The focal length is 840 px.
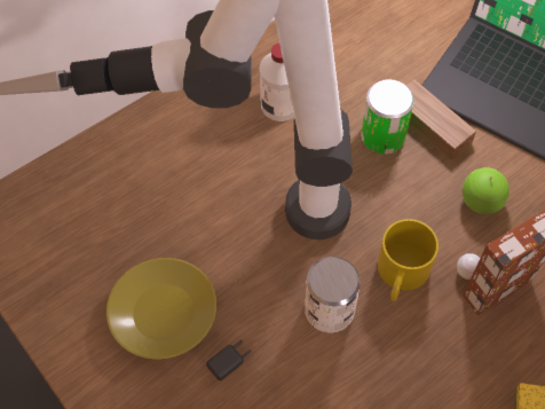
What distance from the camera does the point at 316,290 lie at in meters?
1.141

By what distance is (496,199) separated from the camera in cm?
126.9

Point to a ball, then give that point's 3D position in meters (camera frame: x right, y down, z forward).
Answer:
[467, 265], at (0.290, 0.090, 1.236)

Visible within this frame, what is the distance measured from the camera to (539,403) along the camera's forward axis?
1143 mm

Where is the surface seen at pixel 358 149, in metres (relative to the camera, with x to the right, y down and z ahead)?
(0.142, -0.090, 1.382)

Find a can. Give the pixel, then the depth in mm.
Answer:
(331,293), 1138 mm

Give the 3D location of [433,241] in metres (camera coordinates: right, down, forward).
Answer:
(0.237, 0.054, 1.228)

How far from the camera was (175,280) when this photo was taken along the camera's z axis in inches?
49.72

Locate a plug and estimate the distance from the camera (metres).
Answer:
(226,361), 1.188 metres

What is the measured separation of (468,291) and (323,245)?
0.760 ft

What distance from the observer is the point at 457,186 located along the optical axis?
1346 mm

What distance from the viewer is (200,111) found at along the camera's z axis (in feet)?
4.662

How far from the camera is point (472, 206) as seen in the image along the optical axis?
129.0 cm

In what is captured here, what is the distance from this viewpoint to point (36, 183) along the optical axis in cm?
135.6
